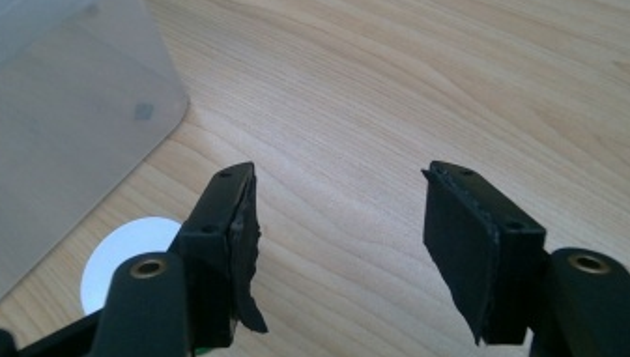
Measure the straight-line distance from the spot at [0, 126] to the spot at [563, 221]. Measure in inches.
About 9.2 in
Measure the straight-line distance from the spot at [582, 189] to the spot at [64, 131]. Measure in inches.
About 9.2 in
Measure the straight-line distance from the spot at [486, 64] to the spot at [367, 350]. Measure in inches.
About 6.7 in
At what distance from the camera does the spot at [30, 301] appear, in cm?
About 18.3 cm
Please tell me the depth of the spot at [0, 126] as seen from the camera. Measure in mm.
About 144 mm
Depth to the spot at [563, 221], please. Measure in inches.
About 7.3 in
